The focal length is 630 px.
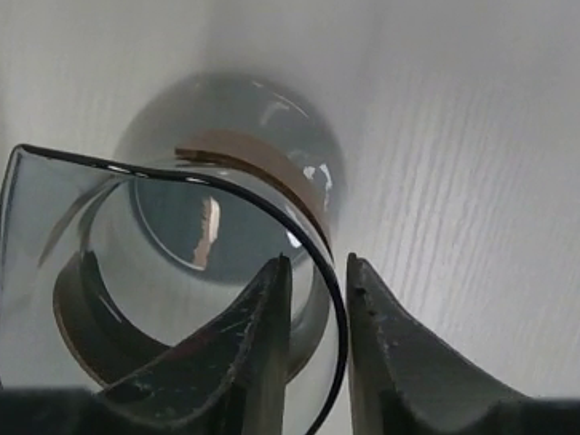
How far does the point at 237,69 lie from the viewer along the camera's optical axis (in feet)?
0.774

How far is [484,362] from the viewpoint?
27.1 cm

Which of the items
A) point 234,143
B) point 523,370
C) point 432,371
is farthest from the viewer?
point 523,370

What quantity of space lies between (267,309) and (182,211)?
0.139 m

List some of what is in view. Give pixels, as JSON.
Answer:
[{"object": "smoky grey glass carafe", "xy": [230, 135]}]

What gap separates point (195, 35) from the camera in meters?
0.233

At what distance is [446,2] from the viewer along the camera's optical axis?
0.227 m

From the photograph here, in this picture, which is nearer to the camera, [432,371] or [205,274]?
[432,371]

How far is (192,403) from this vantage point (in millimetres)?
69

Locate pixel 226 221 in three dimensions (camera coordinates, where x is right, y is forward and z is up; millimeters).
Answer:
(-24, 244, -1)

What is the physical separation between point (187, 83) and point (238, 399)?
0.183 meters

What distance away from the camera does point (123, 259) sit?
23.0cm

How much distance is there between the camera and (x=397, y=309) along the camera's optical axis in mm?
108

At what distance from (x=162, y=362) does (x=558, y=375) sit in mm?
235

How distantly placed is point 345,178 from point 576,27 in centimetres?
10.6

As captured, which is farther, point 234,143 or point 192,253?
point 192,253

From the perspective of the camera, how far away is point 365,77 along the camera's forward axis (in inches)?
9.29

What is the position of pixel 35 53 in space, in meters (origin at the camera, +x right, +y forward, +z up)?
(-0.094, 0.236, 0.061)
